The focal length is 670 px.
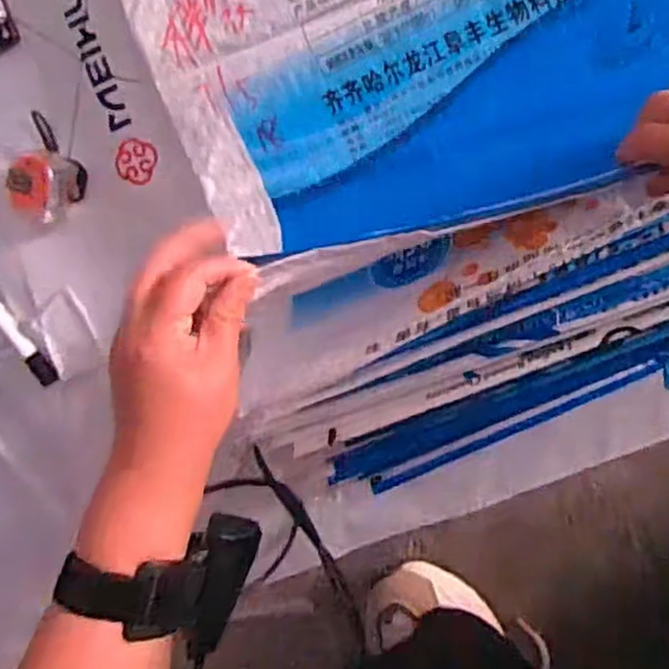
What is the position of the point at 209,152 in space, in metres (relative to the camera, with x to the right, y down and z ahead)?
(-0.102, -0.155, 0.560)

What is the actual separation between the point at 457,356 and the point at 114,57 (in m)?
0.43

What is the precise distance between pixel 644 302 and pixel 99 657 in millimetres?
352

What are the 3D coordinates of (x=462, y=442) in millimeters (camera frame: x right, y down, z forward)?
(98, 73, 515)

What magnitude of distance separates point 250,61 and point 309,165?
3.89 inches

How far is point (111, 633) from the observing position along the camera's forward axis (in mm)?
423

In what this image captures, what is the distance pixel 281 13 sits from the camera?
50.4 cm

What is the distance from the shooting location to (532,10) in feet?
1.47

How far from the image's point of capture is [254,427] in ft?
1.68

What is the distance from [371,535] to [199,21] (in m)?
0.46

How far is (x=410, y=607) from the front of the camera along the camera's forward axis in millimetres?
602

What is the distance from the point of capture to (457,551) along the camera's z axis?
2.084ft

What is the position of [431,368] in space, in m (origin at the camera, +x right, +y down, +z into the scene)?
(0.068, 0.018, 0.461)

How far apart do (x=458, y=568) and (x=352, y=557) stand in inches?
3.70

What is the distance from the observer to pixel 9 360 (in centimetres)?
74.2

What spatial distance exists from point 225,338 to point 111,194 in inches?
12.14

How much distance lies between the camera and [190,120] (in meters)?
0.56

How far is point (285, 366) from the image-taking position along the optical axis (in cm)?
51.4
